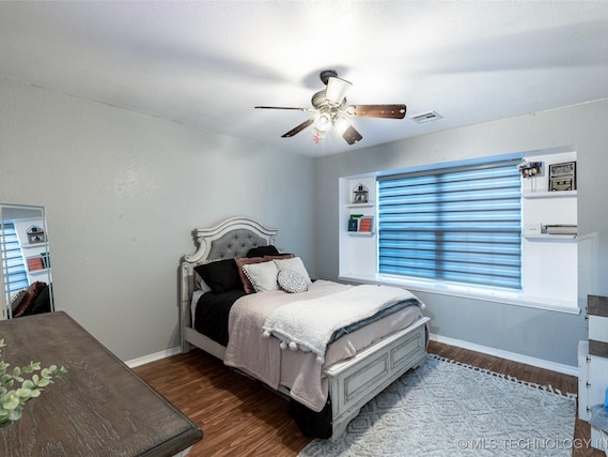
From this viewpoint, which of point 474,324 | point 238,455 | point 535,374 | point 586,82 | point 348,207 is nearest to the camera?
point 238,455

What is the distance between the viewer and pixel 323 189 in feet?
15.1

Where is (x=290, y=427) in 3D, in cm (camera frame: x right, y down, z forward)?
(-9, 137, 205)

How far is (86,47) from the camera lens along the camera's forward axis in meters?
1.86

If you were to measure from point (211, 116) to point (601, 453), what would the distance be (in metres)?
3.89

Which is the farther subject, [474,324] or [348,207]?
[348,207]

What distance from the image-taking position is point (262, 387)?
2.56 meters

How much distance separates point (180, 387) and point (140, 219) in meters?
1.59

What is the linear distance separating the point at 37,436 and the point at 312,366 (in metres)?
1.44

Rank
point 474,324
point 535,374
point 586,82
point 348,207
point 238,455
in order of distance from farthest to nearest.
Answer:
point 348,207
point 474,324
point 535,374
point 586,82
point 238,455

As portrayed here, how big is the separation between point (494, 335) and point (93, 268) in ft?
13.0

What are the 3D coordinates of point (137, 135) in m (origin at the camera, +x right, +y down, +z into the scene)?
(-1.61, -0.90, 2.91)

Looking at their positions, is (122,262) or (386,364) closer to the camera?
(386,364)

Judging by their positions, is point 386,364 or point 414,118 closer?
point 386,364

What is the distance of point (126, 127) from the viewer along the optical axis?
9.34 feet

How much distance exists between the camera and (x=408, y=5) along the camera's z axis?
1.46 meters

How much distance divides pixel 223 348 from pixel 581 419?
2761mm

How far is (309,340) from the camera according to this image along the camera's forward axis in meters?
1.92

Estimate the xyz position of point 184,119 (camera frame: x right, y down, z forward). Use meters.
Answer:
(-1.23, -1.12, 3.08)

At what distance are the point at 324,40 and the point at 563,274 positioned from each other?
3178 millimetres

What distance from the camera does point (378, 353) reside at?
7.26 ft

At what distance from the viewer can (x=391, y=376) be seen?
2.35 meters

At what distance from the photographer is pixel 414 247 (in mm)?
4015
